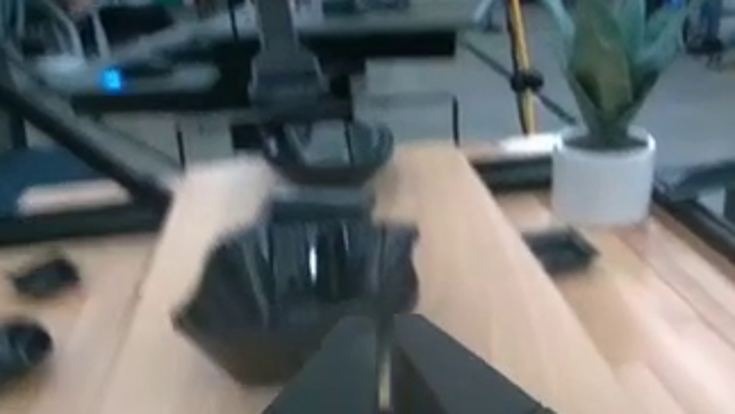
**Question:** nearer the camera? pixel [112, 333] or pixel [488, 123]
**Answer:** pixel [112, 333]

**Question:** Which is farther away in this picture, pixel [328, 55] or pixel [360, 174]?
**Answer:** pixel [328, 55]

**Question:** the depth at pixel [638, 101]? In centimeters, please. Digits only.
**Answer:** 70.5

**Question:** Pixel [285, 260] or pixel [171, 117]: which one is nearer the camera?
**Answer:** pixel [285, 260]

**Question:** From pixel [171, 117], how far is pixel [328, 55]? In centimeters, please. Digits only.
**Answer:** 32.4

